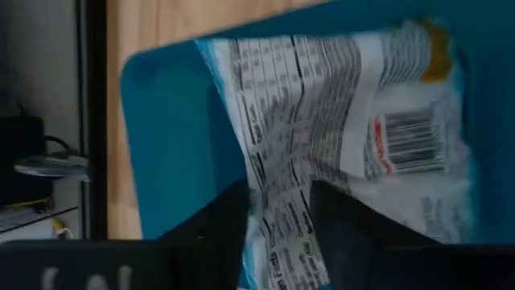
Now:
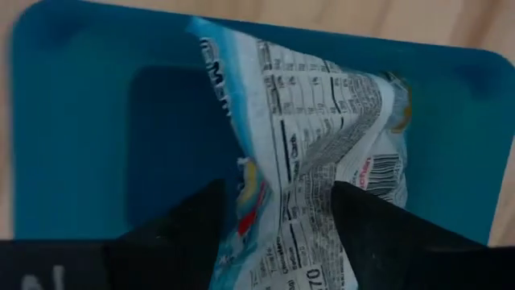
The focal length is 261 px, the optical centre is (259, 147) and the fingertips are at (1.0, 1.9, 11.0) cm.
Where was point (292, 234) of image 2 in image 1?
[303, 198]
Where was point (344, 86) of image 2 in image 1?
[310, 54]
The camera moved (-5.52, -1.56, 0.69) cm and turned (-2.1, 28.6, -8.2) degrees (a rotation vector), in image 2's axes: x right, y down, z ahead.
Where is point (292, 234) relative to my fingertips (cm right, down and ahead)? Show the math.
In image 1: (303, 198)
Lens distortion: small
Corrected for the turn = (303, 198) rotated by (2.1, -28.6, 8.2) degrees = (162, 186)
Disparity in x = 162 − 292 = -130 px
Pixels from centre = 162 − 259 = -97 px
Depth = (focal length × move right − pixels from centre × move ahead) / disparity = (261 × (-5.52) − (-97) × 0.69) / (-130) = (-1440.72 − (-66.93)) / (-130) = -1373.79 / (-130) = 10.6 cm
Right of the camera = (x − centre x) × depth / focal length = (292 − 259) × 10.6 / 261 = 1.3 cm
Down from the camera = (y − centre y) × depth / focal length = (234 − 147) × 10.6 / 261 = 3.5 cm
From the fingertips = (right, down, depth) − fingertips = (1.3, 3.5, 10.6) − (1.0, 1.9, 11.0) = (0.3, 1.6, -0.4) cm
Between the fingers? maybe
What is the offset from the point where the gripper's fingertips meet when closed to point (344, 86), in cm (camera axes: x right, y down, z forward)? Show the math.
In image 1: (310, 54)
Lens distortion: small
Corrected for the turn = (310, 54) rotated by (2.1, -28.6, 8.2) degrees = (191, 40)
Disparity in x = 191 − 344 = -153 px
Pixels from centre = 191 − 259 = -68 px
Depth = (focal length × move right − pixels from centre × move ahead) / disparity = (261 × (-5.52) − (-68) × 0.69) / (-153) = (-1440.72 − (-46.92)) / (-153) = -1393.8 / (-153) = 9.1 cm
Right of the camera = (x − centre x) × depth / focal length = (344 − 259) × 9.1 / 261 = 3.0 cm
Down from the camera = (y − centre y) × depth / focal length = (86 − 147) × 9.1 / 261 = -2.1 cm
From the fingertips = (right, down, depth) − fingertips = (3.0, -2.1, 9.1) − (1.0, 1.9, 11.0) = (2.0, -4.0, -1.9) cm
Between the fingers? no
